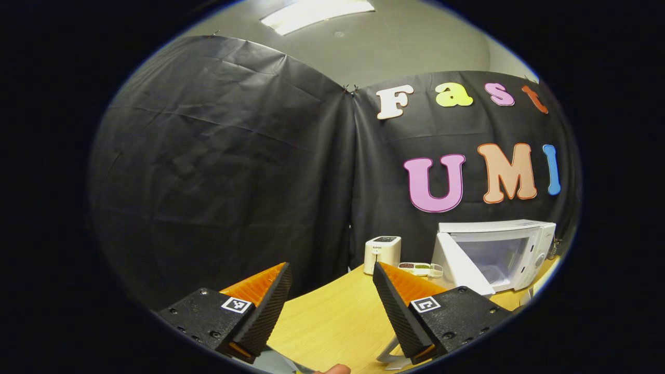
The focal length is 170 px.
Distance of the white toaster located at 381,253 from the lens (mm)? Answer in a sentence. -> The white toaster located at 381,253 sits about 570 mm away.
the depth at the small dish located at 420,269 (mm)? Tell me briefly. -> Close to 565 mm.
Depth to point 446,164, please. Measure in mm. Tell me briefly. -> 632 mm.
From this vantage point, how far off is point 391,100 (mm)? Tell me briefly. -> Estimated at 884 mm.
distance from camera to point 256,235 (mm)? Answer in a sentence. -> Point 256,235 sits about 514 mm away.
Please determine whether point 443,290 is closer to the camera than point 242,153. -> yes
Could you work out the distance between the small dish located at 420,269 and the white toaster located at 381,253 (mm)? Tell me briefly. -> Just about 222 mm.
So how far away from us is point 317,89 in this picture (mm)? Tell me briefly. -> Estimated at 797 mm.
